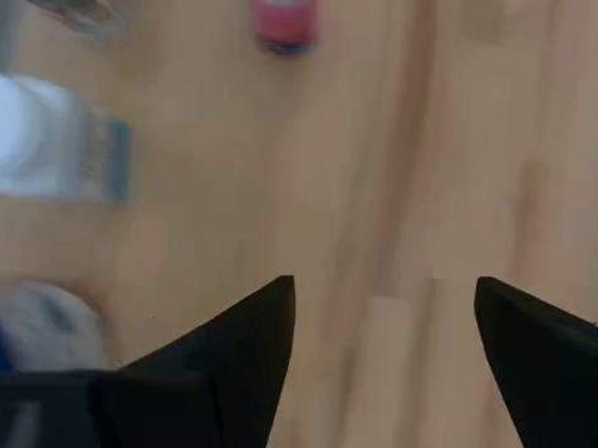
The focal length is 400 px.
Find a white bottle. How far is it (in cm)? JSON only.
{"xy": [42, 148], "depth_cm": 15.3}
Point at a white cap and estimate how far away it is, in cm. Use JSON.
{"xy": [0, 118], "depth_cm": 14.3}
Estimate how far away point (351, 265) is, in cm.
38.7
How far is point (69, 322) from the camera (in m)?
0.195
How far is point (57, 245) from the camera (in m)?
0.221
